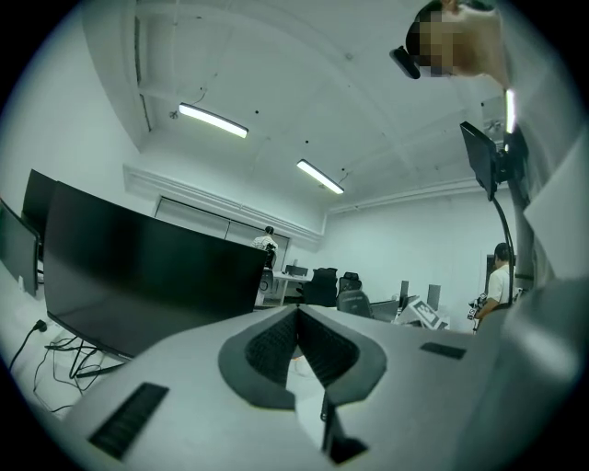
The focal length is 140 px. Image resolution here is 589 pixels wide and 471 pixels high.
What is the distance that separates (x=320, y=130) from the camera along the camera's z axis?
2.09m

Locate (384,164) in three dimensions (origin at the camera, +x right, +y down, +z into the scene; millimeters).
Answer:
(1864, -1485, 2385)

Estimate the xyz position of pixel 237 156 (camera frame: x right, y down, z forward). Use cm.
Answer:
(-144.1, -203.7, 314.4)

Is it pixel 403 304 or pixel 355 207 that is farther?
pixel 355 207

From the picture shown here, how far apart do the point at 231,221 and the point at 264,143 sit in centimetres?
200.8

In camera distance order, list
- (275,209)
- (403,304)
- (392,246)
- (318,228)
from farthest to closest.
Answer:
1. (318,228)
2. (275,209)
3. (392,246)
4. (403,304)

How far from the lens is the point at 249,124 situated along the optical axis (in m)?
2.19

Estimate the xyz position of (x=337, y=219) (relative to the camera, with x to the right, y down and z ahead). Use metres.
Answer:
(1.301, -0.496, 4.045)

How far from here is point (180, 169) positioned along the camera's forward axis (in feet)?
8.29

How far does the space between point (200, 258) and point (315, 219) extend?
4202mm

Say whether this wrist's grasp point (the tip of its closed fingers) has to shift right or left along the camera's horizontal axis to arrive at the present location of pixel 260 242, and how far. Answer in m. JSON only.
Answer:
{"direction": "left", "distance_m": 0.619}

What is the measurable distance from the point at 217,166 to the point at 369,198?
3.92m

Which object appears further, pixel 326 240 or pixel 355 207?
pixel 326 240

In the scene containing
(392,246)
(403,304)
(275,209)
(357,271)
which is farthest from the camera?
(275,209)

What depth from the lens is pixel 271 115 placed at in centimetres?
196.3

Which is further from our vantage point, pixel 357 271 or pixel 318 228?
pixel 318 228

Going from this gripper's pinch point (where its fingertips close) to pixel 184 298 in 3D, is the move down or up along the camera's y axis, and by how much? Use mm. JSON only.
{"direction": "down", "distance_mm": 77}

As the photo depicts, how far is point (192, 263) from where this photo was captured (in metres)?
0.24

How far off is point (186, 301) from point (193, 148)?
3.97 m

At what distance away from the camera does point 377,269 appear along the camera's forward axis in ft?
8.99

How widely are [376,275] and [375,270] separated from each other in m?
0.11

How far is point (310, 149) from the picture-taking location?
2.59 metres

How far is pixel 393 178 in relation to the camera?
264.3 cm

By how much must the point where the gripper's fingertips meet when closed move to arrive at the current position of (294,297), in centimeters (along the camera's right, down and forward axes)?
(-0.7, 174.7, 372.1)

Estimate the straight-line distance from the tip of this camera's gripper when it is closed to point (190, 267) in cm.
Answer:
25.4

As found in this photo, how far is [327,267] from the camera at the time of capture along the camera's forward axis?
12.801 feet

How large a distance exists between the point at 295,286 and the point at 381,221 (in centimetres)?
285.5
